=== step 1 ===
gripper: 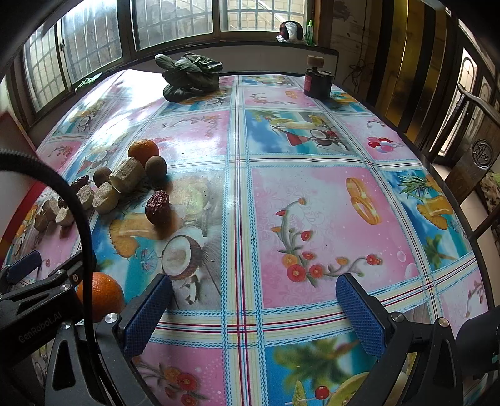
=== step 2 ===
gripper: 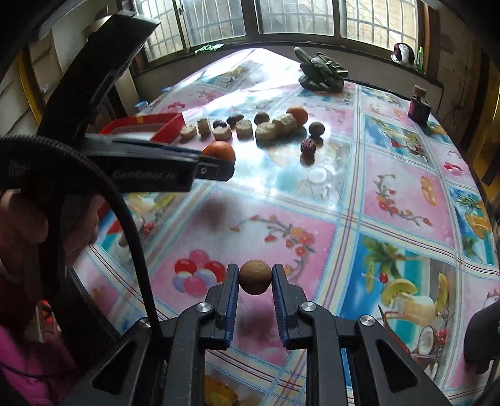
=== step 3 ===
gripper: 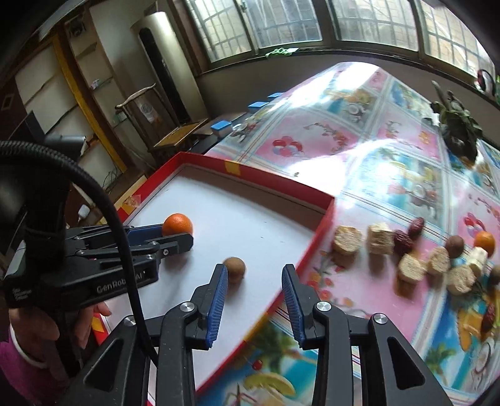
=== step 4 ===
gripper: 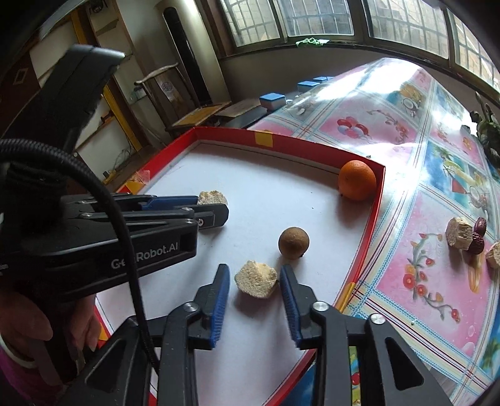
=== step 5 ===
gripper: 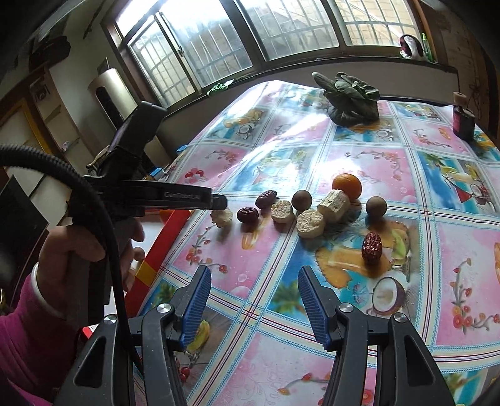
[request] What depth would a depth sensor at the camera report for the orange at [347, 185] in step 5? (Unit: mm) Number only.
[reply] 180
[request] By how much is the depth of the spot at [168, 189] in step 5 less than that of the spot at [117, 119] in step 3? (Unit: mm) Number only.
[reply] 1150
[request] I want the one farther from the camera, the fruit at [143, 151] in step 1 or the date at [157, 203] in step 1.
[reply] fruit
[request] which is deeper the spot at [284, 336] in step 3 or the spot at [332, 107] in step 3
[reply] spot at [332, 107] in step 3
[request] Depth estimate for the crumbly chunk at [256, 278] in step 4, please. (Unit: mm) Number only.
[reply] 119
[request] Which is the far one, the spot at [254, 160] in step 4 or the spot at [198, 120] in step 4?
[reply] spot at [198, 120] in step 4
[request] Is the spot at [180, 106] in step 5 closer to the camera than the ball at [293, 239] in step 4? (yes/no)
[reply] No
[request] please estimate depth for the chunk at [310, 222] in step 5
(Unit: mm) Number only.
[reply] 182
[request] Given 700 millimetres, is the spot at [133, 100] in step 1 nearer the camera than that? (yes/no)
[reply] Yes
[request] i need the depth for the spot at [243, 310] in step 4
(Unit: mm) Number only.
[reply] 121
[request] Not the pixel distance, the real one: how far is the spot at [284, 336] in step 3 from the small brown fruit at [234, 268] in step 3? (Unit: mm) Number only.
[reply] 70
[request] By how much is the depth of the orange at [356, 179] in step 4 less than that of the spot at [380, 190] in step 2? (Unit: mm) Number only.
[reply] 45
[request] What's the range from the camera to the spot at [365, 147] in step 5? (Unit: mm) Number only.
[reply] 254
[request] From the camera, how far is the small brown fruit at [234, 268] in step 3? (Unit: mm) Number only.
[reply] 156
